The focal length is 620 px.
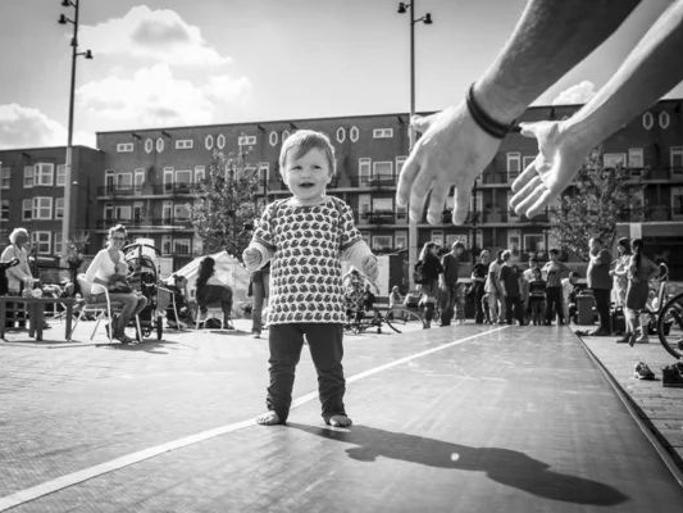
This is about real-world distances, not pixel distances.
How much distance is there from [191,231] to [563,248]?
88.5ft

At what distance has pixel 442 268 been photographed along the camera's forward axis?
11862mm

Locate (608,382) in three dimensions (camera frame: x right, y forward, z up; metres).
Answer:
(1.56, 3.65, -0.74)

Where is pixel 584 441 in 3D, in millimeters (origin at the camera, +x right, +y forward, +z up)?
(827, 2117, -629)

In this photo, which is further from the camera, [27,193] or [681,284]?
[27,193]

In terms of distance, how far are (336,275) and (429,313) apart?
934 cm

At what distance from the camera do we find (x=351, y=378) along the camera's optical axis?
3.65 meters

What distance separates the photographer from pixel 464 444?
6.86 feet

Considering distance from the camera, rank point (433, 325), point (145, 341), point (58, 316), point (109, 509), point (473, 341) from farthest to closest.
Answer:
point (58, 316) > point (433, 325) > point (145, 341) > point (473, 341) > point (109, 509)

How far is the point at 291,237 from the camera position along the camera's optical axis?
2857mm

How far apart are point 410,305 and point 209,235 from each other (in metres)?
21.3

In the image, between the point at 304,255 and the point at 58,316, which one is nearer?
the point at 304,255

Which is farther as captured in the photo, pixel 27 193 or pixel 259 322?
pixel 27 193

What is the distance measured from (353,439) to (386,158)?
4500 centimetres

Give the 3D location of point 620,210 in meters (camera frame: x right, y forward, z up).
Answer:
(16.46, 36.75, 2.68)

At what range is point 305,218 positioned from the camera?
2.88 meters

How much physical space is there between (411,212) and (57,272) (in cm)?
2456

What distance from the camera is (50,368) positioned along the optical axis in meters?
4.61

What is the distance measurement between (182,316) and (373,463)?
37.7 feet

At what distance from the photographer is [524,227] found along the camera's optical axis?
4362 centimetres

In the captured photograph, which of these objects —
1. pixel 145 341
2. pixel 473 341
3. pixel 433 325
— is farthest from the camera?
pixel 433 325

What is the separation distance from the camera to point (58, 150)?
166 feet

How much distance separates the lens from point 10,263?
8987 millimetres
